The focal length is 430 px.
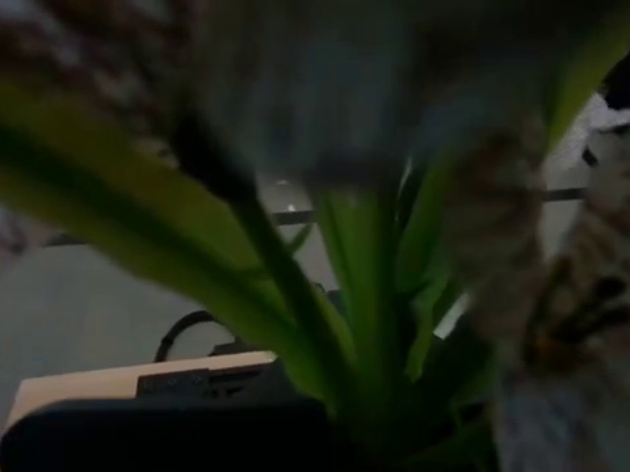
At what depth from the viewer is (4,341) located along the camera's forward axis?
1327 mm

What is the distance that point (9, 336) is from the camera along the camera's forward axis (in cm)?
134.1

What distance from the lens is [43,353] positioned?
4.278 ft

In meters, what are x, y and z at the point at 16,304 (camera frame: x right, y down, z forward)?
(-1.003, 0.231, 1.421)

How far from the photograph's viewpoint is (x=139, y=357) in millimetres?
1304

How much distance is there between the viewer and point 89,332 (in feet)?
4.447

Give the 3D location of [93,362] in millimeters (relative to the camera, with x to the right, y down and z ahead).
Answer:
(-673, 386, 1287)

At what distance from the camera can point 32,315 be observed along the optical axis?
1.395m

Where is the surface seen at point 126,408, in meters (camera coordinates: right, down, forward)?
(-0.016, 0.014, 0.035)

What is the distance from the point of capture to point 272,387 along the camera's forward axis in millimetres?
63

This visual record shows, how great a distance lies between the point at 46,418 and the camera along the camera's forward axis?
0.035 metres

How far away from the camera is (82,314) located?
4.603 feet
